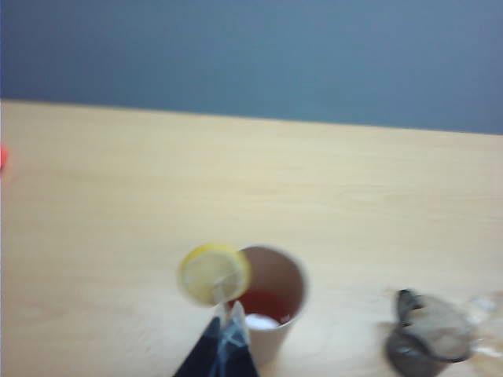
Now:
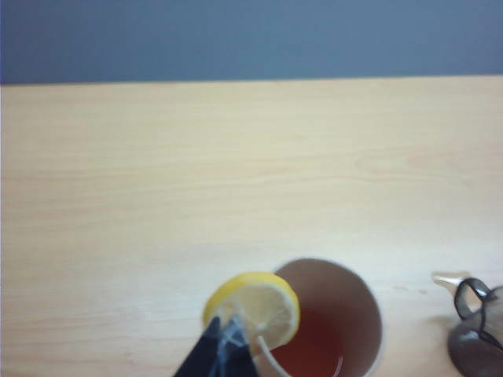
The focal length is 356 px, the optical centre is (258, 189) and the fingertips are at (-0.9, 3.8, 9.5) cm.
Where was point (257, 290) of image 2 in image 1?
[216, 256]
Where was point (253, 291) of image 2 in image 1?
[213, 257]
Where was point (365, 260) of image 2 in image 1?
[327, 270]
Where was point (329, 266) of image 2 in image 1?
[277, 255]
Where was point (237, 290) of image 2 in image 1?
[202, 254]
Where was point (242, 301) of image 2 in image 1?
[204, 262]
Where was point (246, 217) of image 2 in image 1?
[235, 225]
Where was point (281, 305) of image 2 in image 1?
[232, 270]
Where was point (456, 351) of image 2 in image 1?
[392, 348]
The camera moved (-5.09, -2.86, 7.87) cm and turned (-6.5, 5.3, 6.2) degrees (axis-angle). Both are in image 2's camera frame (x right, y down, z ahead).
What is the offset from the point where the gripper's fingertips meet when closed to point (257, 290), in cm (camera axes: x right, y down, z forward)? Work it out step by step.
In image 1: (216, 256)
Lens distortion: small
Without the rotation = (216, 256) rotated by (6.5, -5.3, -6.2) degrees = (188, 221)
Disparity in x = 188 - 257 = -69 px
Pixels from centre = 188 - 258 = -70 px
Depth = (focal length × move right - pixels from centre × move ahead) / disparity = (356 × (-5.09) - (-70) × 7.87) / (-69) = (-1812.04 - (-550.9)) / (-69) = -1261.14 / (-69) = 18.3 cm
Right of the camera = (x - centre x) × depth / focal length = (257 - 258) × 18.3 / 356 = -0.1 cm
Down from the camera = (y - centre y) × depth / focal length = (290 - 189) × 18.3 / 356 = 5.2 cm
Offset = (right, down, depth) - fingertips = (-0.1, 5.2, 18.3) - (-0.9, 3.8, 9.5) = (0.8, 1.4, 8.8) cm
Between the fingers? no
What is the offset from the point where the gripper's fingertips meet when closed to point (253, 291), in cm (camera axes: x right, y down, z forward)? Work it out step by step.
In image 1: (213, 257)
Lens distortion: small
Without the rotation = (213, 257) rotated by (6.5, -5.3, -6.2) degrees = (186, 223)
Disparity in y = 223 - 291 = -68 px
Pixels from centre = 223 - 189 = 34 px
Depth = (focal length × move down - pixels from centre × move ahead) / disparity = (356 × (-2.86) - 34 × 7.87) / (-68) = (-1018.16 - 267.58) / (-68) = -1285.74 / (-68) = 18.9 cm
Right of the camera = (x - centre x) × depth / focal length = (253 - 258) × 18.9 / 356 = -0.3 cm
Down from the camera = (y - centre y) × depth / focal length = (291 - 189) × 18.9 / 356 = 5.4 cm
Offset = (right, down, depth) - fingertips = (-0.3, 5.4, 18.9) - (-0.9, 3.8, 9.5) = (0.6, 1.6, 9.4) cm
Between the fingers? no
